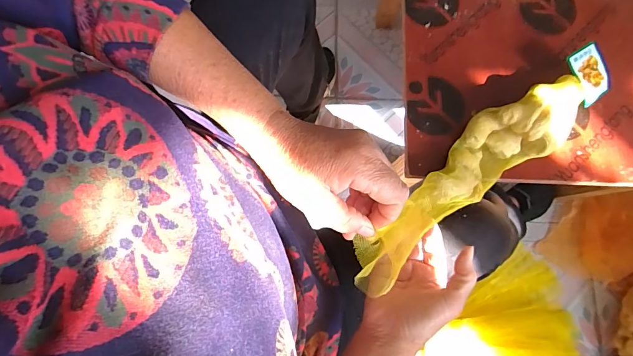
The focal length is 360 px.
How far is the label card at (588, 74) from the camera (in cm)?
40.0
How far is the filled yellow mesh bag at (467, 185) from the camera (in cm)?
36.7
